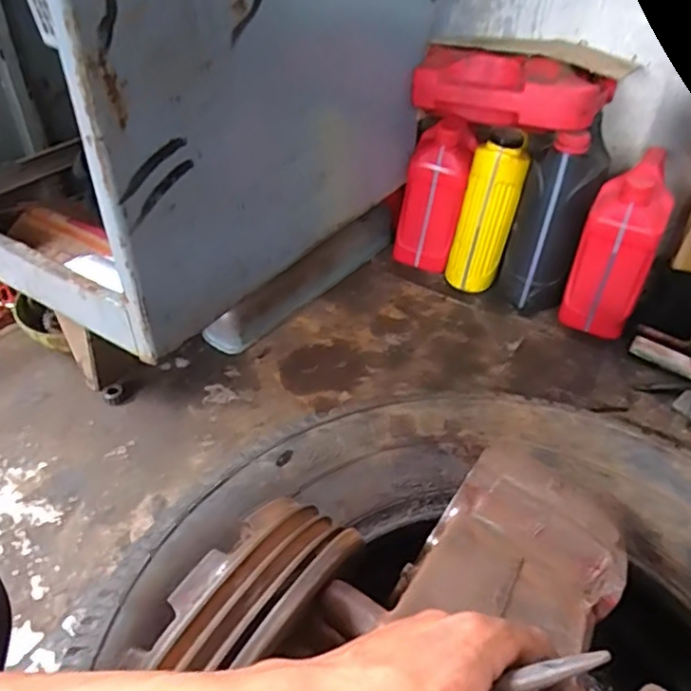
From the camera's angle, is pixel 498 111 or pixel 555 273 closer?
pixel 498 111

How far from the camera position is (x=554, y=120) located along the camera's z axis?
0.906 m

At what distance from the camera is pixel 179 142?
626 millimetres

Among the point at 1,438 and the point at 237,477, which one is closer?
the point at 237,477

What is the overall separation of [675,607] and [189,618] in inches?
19.27

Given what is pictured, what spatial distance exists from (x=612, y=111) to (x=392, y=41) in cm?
39.2

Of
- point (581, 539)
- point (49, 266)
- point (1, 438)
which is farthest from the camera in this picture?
point (1, 438)

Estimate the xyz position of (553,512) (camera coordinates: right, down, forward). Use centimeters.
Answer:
(15.9, 12.7, 46.3)

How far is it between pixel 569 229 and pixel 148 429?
74.0 centimetres

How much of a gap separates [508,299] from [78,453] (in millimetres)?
761

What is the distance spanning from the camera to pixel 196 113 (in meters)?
0.631

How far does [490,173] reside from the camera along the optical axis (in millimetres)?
998

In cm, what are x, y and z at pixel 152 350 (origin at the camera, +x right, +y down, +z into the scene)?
(-22.5, 0.6, 70.8)

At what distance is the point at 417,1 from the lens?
3.133ft

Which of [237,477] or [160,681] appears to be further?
[237,477]

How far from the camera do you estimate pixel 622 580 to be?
1.386ft

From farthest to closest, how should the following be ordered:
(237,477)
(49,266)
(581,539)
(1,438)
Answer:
(1,438) > (49,266) > (237,477) > (581,539)

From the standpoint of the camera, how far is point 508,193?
1023 mm

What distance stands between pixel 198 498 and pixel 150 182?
1.042 feet

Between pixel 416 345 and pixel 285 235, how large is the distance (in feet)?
1.038

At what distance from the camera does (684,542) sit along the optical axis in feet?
1.882

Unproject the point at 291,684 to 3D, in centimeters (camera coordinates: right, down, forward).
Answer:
(-2.1, 13.4, 24.0)

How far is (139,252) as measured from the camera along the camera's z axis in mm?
635
